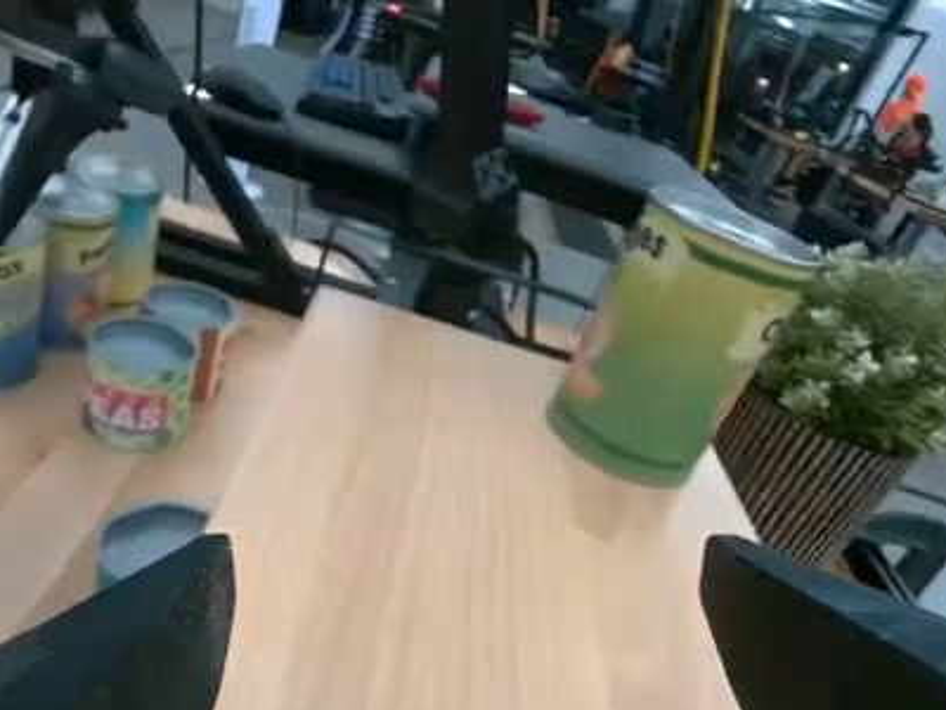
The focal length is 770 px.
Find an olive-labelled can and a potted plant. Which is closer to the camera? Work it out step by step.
Olive-labelled can: at (710, 273), depth ≈ 27.3 cm
Potted plant: at (883, 365), depth ≈ 47.5 cm
Depths: 27.3 < 47.5
Answer: olive-labelled can
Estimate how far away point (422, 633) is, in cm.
20.1
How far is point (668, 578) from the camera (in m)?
0.256
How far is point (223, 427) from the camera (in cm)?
50.3
